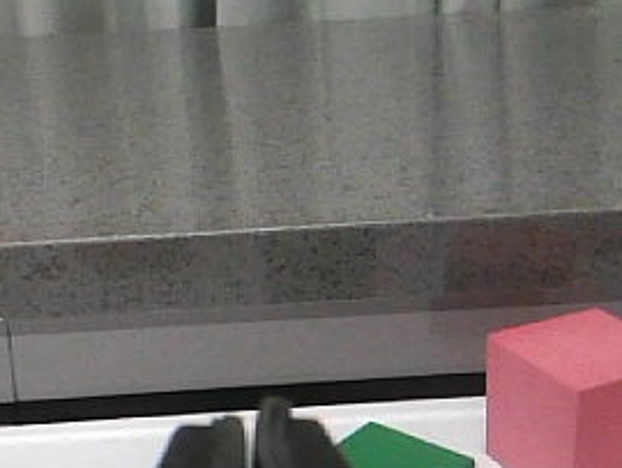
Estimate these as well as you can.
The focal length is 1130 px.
Query: the depth at the surface at (x=139, y=413)?
Result: The depth is 571mm.
Query: Tell me the distance from the camera to the surface at (x=245, y=453).
Result: About 116mm.
Query: How far is the surface at (x=556, y=446) from me, looking through this camera?
Result: The camera is 471mm from the surface at (x=556, y=446).
